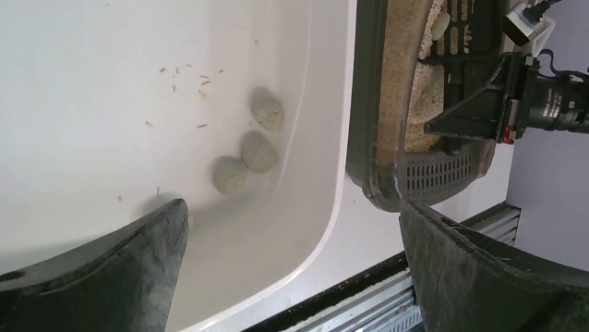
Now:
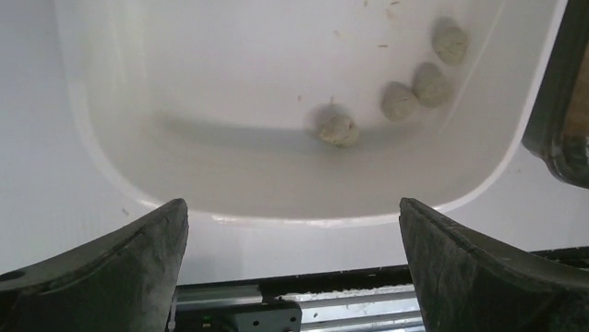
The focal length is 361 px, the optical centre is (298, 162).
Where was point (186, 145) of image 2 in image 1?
out of view
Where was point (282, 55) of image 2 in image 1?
[87, 159]
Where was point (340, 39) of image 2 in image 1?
[153, 129]
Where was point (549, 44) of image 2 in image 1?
[347, 116]
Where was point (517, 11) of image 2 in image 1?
[317, 85]
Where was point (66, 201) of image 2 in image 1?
out of view
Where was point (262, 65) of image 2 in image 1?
[64, 175]
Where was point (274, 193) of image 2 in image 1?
hidden
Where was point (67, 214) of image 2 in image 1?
out of view
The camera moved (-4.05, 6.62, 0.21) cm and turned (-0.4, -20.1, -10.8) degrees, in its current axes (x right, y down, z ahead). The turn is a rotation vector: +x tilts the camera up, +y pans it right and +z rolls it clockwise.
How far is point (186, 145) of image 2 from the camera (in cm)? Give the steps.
In image 1: out of view, so can't triangulate
Depth ≈ 30.3 cm
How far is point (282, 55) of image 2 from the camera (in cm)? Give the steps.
In image 1: (87, 159)
Lens distortion: small
With the camera's turn undone = (87, 159) rotated by (0.4, 20.1, 10.8) degrees = (236, 133)
Shift in y = 133 - 55 = 78 px
Pixels from centre = 133 - 162 = -29 px
Depth = (focal length × move down - pixels from centre × move ahead) / shift = (361 × 6.62 - (-29) × 0.21) / 78 = (2389.82 - (-6.09)) / 78 = 2395.91 / 78 = 30.7 cm
